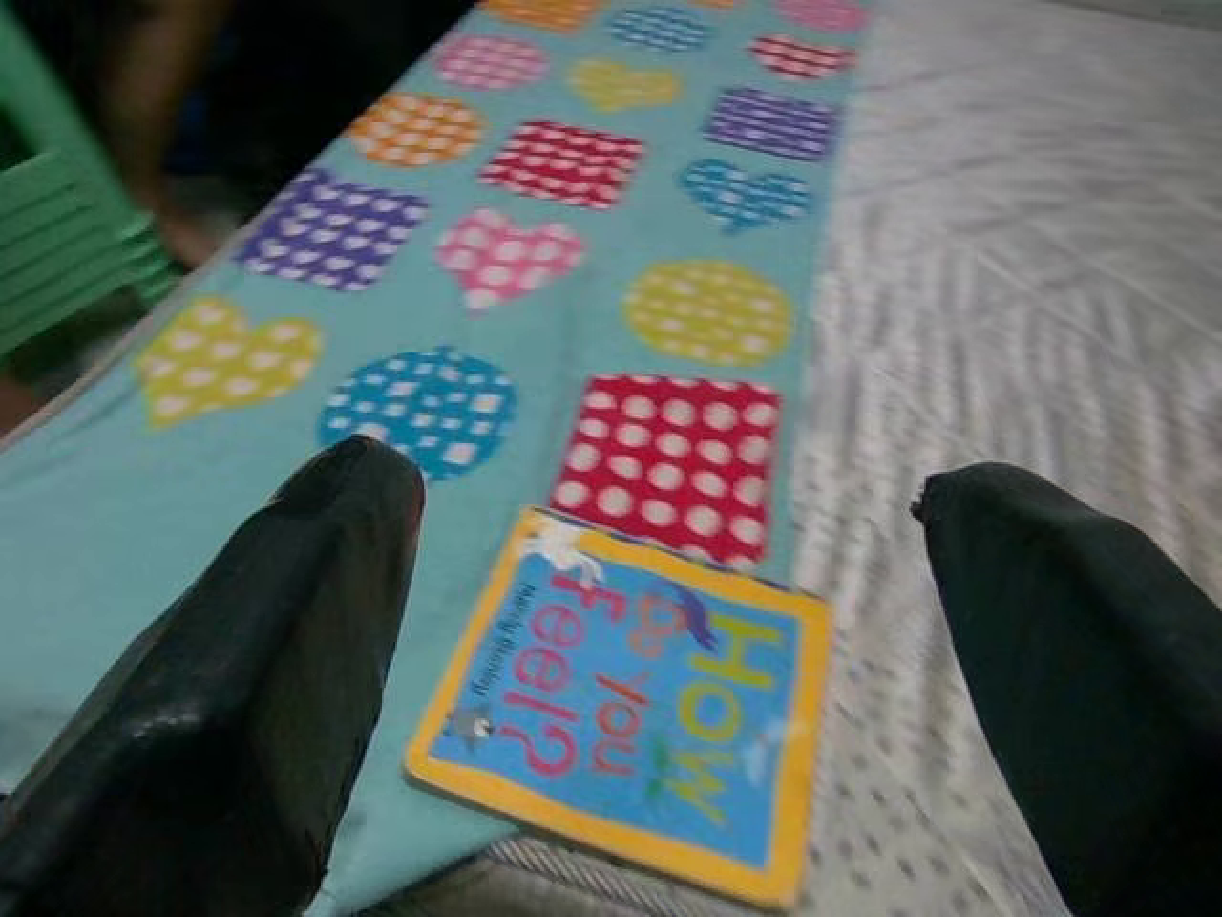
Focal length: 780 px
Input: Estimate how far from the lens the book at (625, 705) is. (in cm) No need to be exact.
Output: About 39 cm.
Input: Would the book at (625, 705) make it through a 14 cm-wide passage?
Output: no
